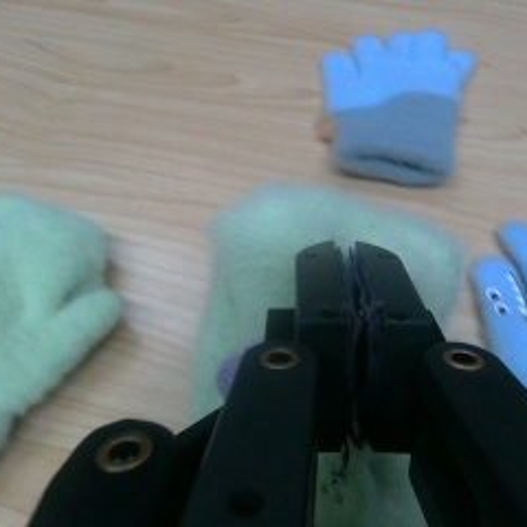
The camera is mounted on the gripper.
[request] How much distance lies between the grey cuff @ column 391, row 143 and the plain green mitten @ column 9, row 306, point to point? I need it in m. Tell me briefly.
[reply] Roughly 0.17 m.
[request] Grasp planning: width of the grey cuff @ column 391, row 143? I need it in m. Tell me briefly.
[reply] The grey cuff @ column 391, row 143: about 0.06 m.
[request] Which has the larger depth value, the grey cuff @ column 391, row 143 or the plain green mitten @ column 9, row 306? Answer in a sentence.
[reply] The grey cuff is further away.
